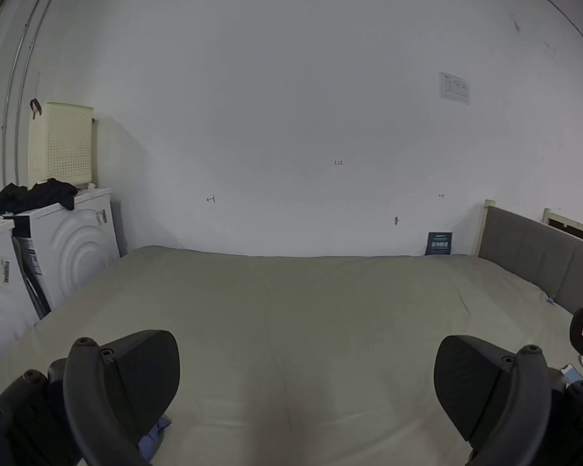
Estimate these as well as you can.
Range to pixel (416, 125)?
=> Roughly 1.019 meters.
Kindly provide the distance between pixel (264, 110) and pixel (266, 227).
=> Roughly 0.584 meters.
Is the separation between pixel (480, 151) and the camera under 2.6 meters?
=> Yes.
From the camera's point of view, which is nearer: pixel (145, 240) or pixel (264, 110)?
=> Pixel (264, 110).
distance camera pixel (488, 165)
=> Roughly 1.047 meters.
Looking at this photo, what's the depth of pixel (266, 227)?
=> Roughly 1.201 meters.
